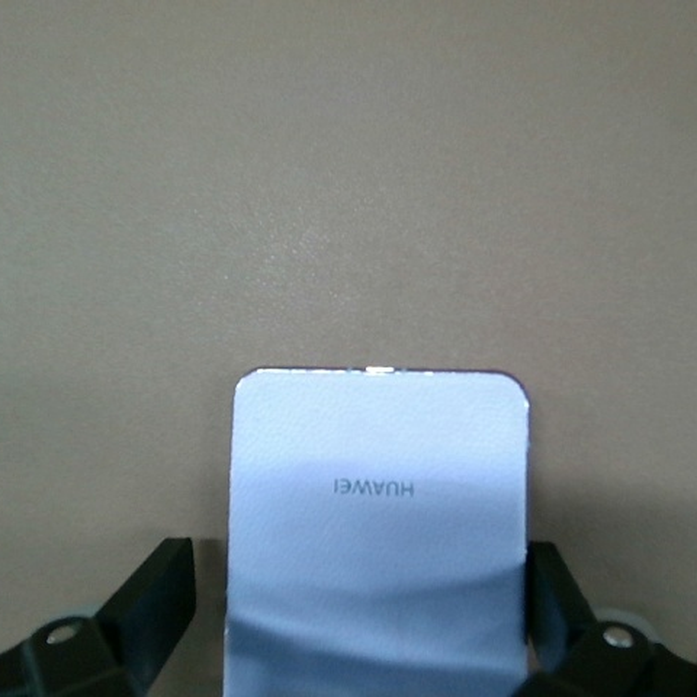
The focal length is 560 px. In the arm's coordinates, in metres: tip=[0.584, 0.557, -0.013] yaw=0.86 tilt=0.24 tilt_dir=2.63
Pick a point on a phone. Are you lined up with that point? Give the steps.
Phone: at (376, 555)
Spot straight below the gripper: (364, 555)
Gap right in the image ≈ 0.006 m
Gap up in the image ≈ 0.007 m
Image right, in the arm's axes = (cos(yaw), sin(yaw)) = (cos(0.86), sin(0.86)) = (0.652, 0.758)
Image up, in the arm's axes = (-sin(yaw), cos(yaw)) = (-0.758, 0.652)
Move = gap right × image right + gap up × image up = 0.006 × (0.652, 0.758) + 0.007 × (-0.758, 0.652) = (-0.001, 0.009) m
Goal = tip + move = (0.584, 0.557) + (-0.001, 0.009) = (0.583, 0.566) m
Distance to move = √((-0.001)² + 0.009²) = 0.009 m
Lined up (within 0.02 m)? 0.009 < 0.02, so yes
